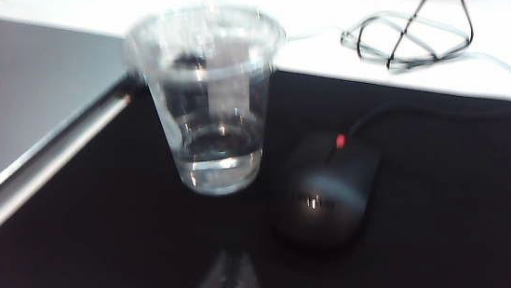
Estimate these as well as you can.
With a tolerance of 0.03 metres, is the gripper pointed at the cup at 202,57? Write 1 for yes and 0 for no.
0
how far till the fingertips are even with the cup at 202,57
0.161 metres
Is the mouse at 322,185 positioned less than 0.069 metres from the arm's fingertips? Write 1 for yes and 0 for no.
0
